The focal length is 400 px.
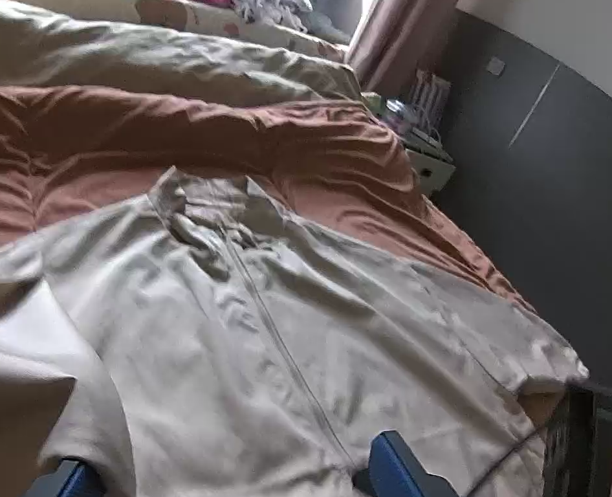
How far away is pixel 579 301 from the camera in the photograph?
1309 mm

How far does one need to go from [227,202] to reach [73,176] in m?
0.225

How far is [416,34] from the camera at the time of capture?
5.088ft

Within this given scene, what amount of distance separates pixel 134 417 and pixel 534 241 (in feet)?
5.409

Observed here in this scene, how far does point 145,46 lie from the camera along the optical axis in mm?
777

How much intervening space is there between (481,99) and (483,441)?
167.8cm

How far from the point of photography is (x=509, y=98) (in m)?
1.553

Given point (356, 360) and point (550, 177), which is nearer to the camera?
point (356, 360)

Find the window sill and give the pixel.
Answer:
(94, 0)

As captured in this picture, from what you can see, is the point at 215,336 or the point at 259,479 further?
the point at 215,336

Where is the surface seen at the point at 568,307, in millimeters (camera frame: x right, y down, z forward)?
(1066, 170, 1341)

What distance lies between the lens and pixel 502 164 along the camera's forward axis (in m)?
1.602

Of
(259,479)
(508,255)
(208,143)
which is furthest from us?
(508,255)

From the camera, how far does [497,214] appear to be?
1624 millimetres

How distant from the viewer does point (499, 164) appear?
1.616 meters

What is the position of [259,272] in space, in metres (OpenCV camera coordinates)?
(-0.056, 0.029, 0.480)

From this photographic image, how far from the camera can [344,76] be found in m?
1.081

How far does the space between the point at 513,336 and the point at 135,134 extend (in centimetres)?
74.0
